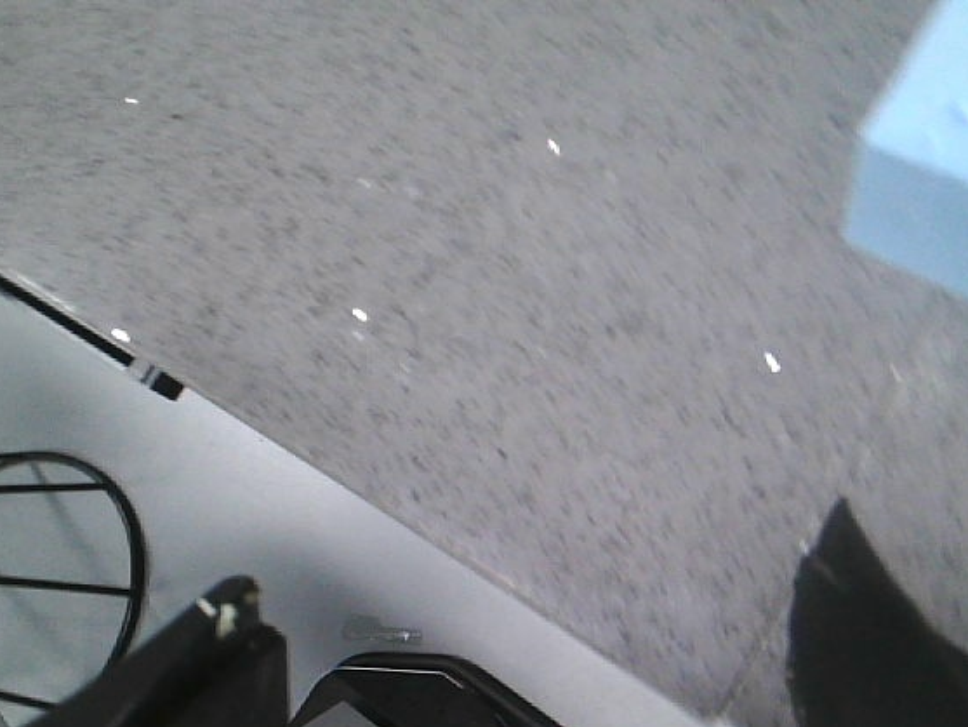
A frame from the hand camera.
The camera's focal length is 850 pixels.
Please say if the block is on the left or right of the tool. Right
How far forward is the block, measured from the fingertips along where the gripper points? 0.147 meters
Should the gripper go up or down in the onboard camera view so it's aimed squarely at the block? Up
